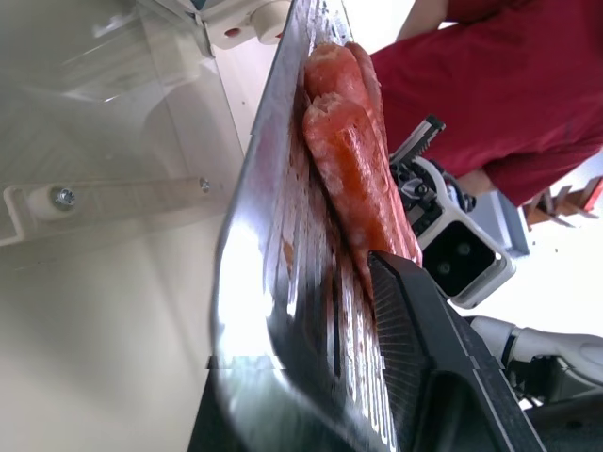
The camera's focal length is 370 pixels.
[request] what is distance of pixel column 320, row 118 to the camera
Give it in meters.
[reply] ~0.090 m.
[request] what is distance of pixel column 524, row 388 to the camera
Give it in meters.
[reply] ~0.352 m.
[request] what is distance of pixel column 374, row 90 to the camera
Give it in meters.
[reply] ~0.137 m.
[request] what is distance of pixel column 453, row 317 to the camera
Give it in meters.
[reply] ~0.070 m.
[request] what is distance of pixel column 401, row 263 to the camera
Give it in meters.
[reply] ~0.085 m.
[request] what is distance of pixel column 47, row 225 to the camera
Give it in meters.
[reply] ~0.156 m.
